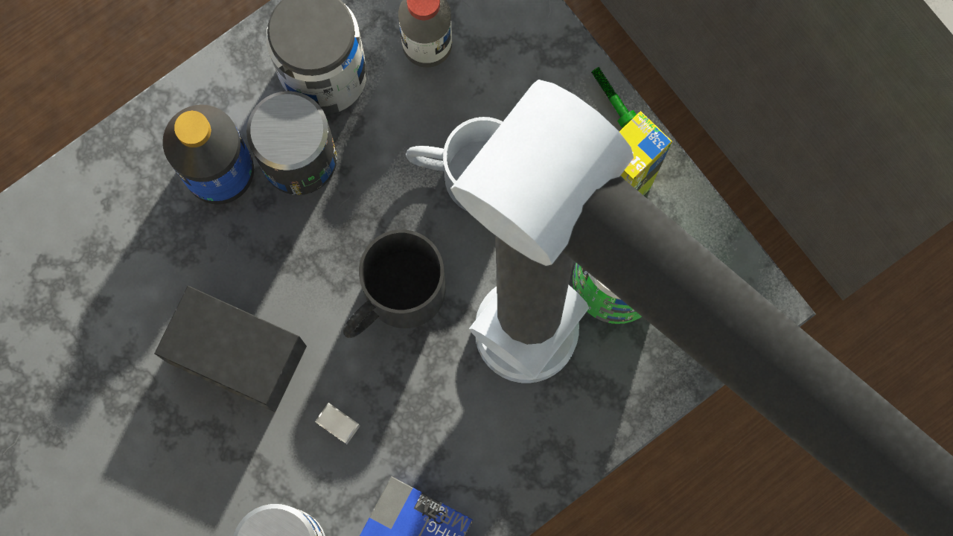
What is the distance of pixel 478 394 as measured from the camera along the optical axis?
1.581 m

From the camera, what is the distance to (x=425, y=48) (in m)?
1.576

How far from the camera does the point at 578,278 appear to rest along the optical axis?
1524mm

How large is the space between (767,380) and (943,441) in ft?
4.276

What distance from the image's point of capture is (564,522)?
7.206ft

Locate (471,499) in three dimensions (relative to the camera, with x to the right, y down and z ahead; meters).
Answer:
(-0.005, 0.216, 1.564)

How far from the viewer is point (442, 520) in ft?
5.024

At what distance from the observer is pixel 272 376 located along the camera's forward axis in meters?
1.513

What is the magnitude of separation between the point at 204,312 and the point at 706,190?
0.493m

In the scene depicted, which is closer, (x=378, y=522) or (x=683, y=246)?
(x=683, y=246)

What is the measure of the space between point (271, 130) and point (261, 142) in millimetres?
14

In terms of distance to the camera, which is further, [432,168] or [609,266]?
[432,168]

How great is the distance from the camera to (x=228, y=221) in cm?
161.0

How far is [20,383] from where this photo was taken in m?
1.582

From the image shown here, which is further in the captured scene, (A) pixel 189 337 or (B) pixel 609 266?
(A) pixel 189 337

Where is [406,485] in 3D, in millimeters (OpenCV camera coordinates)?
(-65, 200, 1537)

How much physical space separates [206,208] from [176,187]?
36 millimetres
